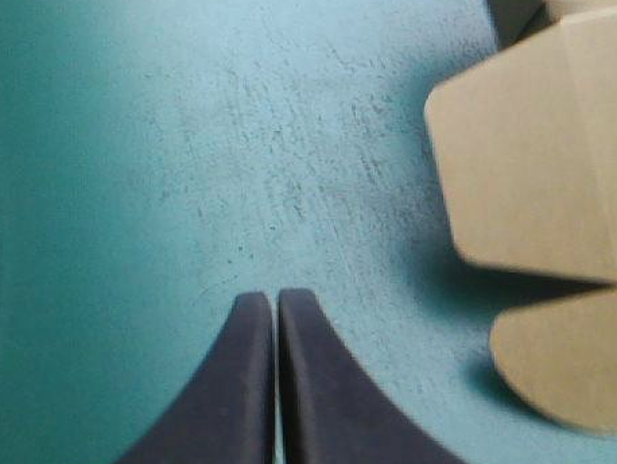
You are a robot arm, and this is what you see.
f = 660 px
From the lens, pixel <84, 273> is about 19 inches away.
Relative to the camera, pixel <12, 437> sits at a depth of 17 inches.
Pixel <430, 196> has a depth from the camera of 21 inches.
